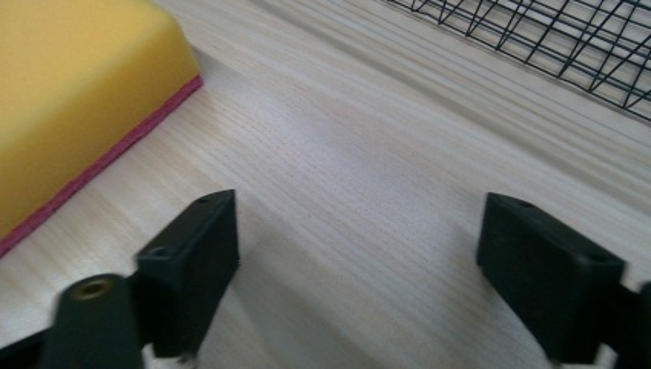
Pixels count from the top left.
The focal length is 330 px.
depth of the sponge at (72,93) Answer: Estimated at 3.9 inches.
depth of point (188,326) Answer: Estimated at 2.5 inches.
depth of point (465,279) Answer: Estimated at 4.0 inches.
